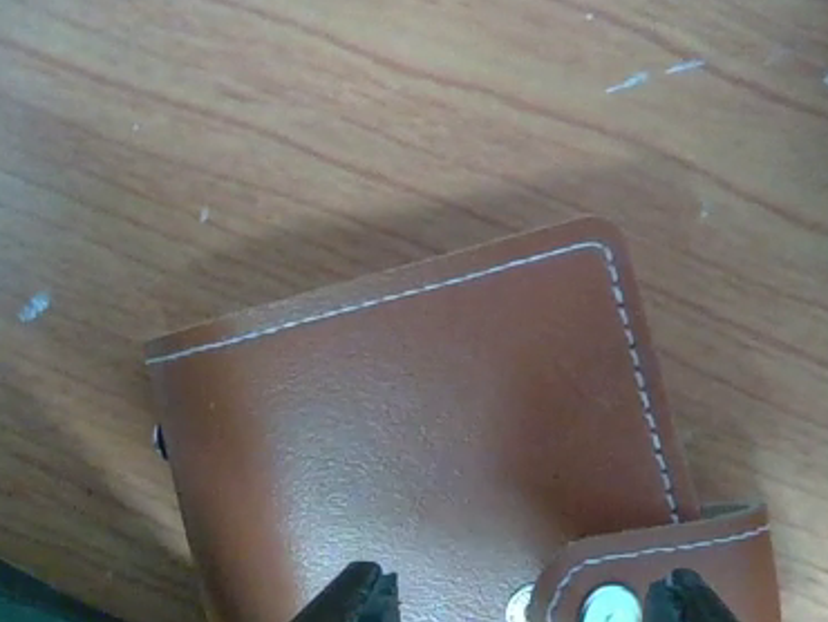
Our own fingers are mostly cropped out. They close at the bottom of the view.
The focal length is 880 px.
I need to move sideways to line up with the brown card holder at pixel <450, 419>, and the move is 1 centimetre to the left.
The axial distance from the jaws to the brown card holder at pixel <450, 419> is 3 centimetres.
